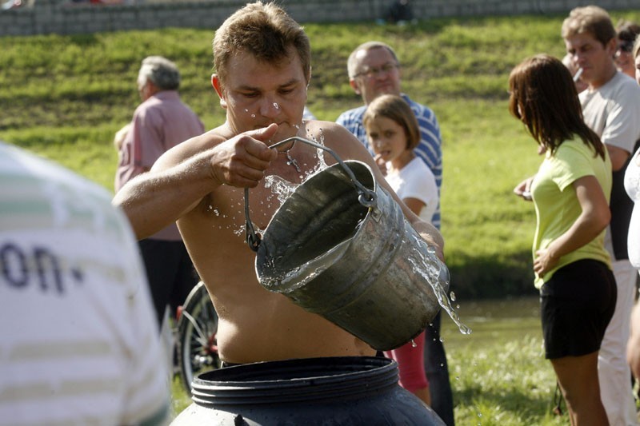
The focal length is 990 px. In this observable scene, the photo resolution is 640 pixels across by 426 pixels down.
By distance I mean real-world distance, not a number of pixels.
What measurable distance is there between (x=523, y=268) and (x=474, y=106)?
886cm

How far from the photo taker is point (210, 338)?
248 inches

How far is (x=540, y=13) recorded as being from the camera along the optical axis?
24.0 metres

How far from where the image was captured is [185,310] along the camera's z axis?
20.4 feet

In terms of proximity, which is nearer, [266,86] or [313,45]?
[266,86]

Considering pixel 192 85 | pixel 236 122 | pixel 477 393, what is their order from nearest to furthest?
pixel 236 122
pixel 477 393
pixel 192 85

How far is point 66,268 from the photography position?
1.15 m

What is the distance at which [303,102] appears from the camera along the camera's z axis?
2963mm

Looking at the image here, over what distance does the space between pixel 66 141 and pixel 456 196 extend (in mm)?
7559

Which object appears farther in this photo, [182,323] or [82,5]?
[82,5]

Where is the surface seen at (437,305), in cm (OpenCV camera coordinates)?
(31, 25, 261)

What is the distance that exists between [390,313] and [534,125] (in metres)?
2.04

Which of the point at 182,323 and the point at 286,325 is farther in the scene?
the point at 182,323

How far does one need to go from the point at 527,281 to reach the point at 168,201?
8263 mm

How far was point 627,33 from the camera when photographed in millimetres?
6074

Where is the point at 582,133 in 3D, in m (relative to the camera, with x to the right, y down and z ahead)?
(1.13, -0.34, 4.23)

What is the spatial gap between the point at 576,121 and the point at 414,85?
52.7ft

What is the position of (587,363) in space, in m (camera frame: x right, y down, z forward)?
(1.12, 0.63, 4.12)

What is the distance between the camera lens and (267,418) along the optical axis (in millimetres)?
2369

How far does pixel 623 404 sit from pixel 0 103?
16.9m

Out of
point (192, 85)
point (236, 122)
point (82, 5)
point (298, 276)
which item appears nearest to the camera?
point (298, 276)

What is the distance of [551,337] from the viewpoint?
13.5 ft

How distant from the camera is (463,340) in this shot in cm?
812
